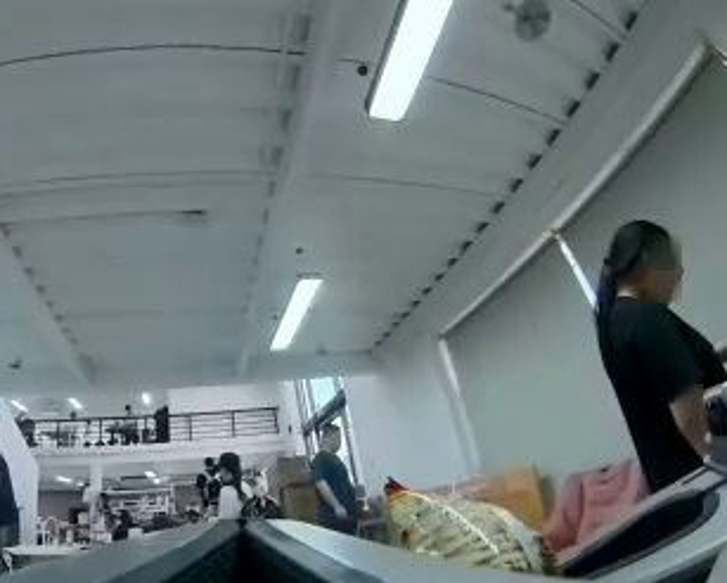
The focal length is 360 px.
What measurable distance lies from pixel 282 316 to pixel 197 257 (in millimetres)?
888

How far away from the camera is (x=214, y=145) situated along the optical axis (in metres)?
1.845

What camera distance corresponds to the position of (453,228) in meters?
3.226

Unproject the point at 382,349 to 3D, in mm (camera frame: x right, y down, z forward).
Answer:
(267, 767, 4903)

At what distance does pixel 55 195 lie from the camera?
5.250 feet

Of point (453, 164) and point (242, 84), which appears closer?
point (242, 84)

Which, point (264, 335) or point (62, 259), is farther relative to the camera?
point (264, 335)

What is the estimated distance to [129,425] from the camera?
3847 millimetres

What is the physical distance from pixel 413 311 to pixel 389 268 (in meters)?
1.014

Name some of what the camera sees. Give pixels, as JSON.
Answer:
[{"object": "bag", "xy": [458, 532]}]

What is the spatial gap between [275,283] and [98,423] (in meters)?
3.370

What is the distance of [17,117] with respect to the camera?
46.23 inches

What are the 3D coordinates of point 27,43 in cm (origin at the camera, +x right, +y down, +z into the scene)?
(-131.8, -119.3, 98.2)

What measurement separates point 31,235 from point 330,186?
6.747 feet

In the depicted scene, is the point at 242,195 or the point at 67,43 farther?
the point at 242,195

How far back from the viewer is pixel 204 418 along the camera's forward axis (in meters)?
4.329

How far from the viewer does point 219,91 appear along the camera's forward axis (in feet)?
5.276

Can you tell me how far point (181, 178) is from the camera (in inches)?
75.77
